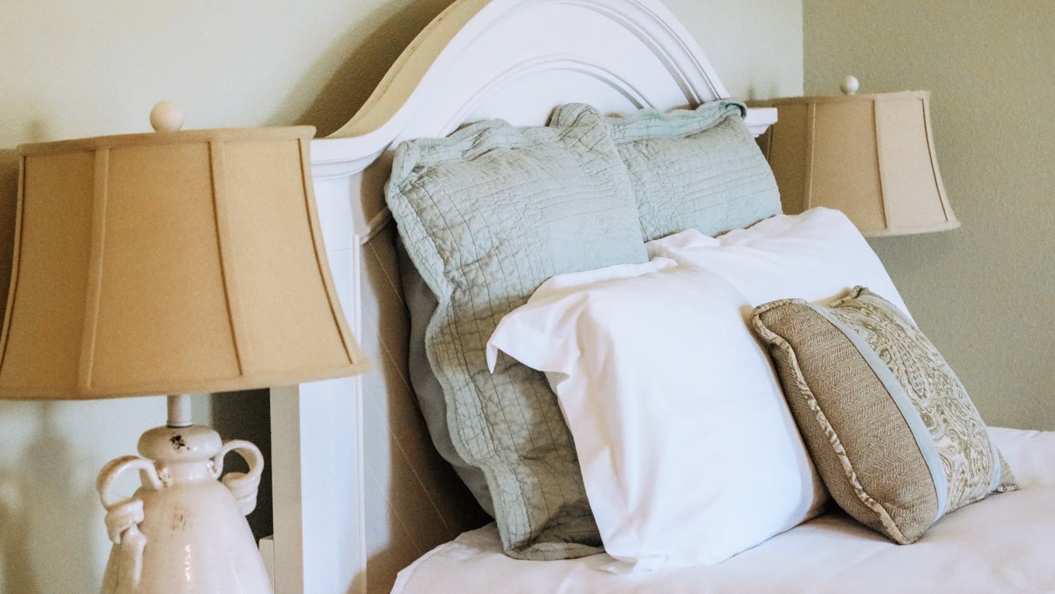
1. Depth of the white pillow at 687,384 from the viewer? Reply in plain English.
1.91m, roughly.
2. Estimate the distance between the camera and the burlap textured pillow at 881,413. Reply in plain English.
About 1.94m.
3. Give me the range from the camera to the table lamp at 861,159. Reply in plain English.
Roughly 2.95m from the viewpoint.
